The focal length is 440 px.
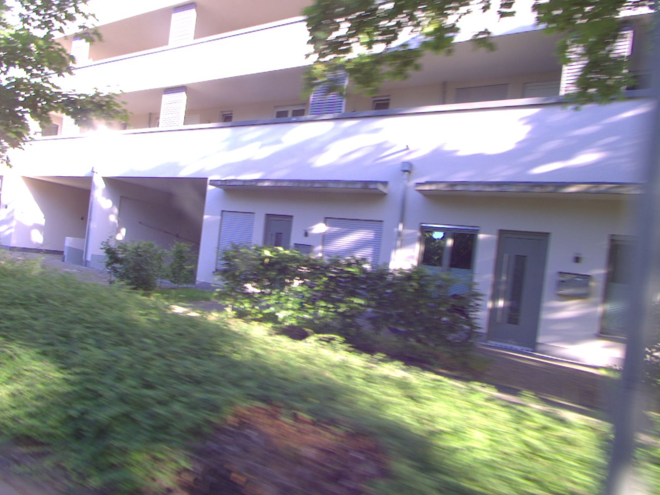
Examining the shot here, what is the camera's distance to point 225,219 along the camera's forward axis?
14.0 metres

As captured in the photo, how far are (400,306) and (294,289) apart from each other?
78.4 inches

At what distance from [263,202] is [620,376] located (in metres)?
9.51

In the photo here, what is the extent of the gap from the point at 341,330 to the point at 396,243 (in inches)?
160

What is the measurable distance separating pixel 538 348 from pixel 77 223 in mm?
22794

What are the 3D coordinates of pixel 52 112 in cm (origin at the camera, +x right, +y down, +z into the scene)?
(-457, -214, 702)

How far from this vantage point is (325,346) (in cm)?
762

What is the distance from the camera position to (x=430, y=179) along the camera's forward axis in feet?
36.1

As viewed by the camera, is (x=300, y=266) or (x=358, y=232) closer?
(x=300, y=266)

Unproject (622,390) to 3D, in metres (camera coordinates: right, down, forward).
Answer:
(4.35, 2.07, 6.89)

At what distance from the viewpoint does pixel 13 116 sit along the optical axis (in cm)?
688

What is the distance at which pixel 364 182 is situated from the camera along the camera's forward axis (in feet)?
38.7

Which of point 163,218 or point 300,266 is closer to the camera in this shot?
point 300,266

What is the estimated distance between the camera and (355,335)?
340 inches

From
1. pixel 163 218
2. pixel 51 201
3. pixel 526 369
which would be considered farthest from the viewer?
pixel 51 201

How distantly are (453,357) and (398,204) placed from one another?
5.23 m

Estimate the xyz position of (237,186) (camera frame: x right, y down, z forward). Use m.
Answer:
(-2.75, -1.73, 12.99)

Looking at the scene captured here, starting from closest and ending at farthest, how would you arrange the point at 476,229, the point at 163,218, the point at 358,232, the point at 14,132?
the point at 14,132, the point at 476,229, the point at 358,232, the point at 163,218

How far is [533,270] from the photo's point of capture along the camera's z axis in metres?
9.93

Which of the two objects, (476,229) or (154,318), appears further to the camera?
(476,229)

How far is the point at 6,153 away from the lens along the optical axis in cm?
793

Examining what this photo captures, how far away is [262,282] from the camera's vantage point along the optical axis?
8550mm

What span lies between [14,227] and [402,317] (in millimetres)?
21042
